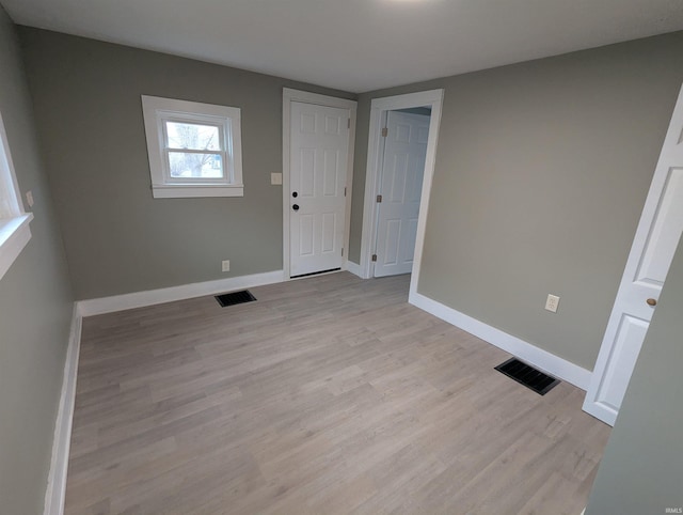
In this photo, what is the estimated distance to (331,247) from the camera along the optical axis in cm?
430

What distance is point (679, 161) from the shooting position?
1594mm

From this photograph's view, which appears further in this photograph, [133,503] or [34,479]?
[133,503]

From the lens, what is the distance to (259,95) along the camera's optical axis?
3266 mm

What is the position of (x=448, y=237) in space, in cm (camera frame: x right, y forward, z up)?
(104, 307, 19)

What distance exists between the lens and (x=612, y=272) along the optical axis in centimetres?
208

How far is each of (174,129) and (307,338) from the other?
228cm

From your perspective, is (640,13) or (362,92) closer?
(640,13)

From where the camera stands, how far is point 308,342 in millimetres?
2699

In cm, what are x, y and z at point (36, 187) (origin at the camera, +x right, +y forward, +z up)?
(-198, 206, 45)

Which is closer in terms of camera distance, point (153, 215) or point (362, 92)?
point (153, 215)

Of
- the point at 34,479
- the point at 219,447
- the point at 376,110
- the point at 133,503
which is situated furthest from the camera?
the point at 376,110

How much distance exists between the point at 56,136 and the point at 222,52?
145cm

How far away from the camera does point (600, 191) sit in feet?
6.79

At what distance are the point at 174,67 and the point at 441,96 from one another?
2399mm

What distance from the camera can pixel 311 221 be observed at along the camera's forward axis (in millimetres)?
4012

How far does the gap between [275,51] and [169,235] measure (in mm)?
1928

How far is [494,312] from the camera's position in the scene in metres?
2.79

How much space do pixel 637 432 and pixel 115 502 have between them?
2.13 m

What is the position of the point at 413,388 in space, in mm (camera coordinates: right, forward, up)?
(501, 2209, -909)

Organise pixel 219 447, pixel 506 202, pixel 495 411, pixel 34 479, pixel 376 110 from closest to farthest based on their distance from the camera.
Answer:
pixel 34 479, pixel 219 447, pixel 495 411, pixel 506 202, pixel 376 110

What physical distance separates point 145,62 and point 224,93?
0.66 metres

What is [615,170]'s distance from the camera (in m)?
1.99
